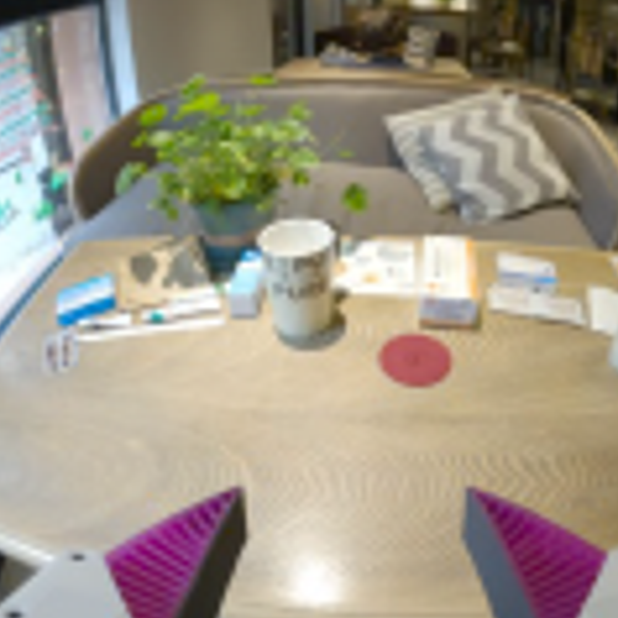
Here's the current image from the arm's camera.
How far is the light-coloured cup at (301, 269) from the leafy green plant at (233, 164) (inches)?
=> roughly 8.4 inches
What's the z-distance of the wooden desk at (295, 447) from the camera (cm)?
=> roughly 46.2 centimetres
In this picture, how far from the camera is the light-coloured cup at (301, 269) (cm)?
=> roughly 52.4 centimetres
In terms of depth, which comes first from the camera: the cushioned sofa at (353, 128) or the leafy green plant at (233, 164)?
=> the leafy green plant
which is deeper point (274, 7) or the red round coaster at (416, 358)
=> point (274, 7)
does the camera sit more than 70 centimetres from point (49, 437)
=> no
